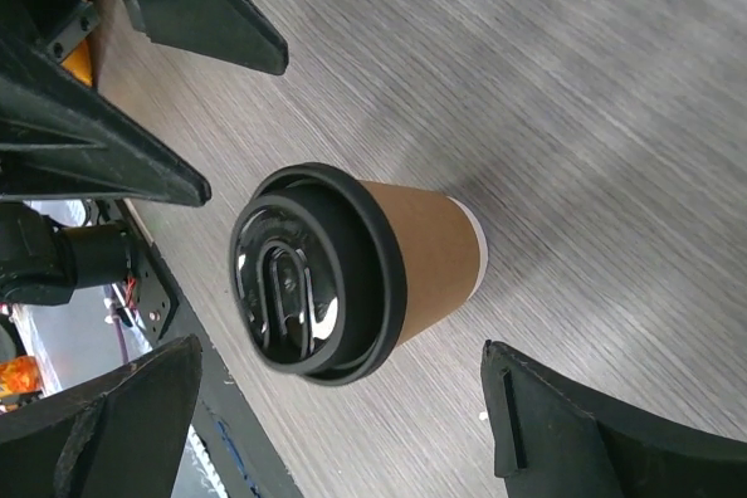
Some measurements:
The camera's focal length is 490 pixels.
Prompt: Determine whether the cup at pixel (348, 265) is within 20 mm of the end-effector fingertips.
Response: Nope.

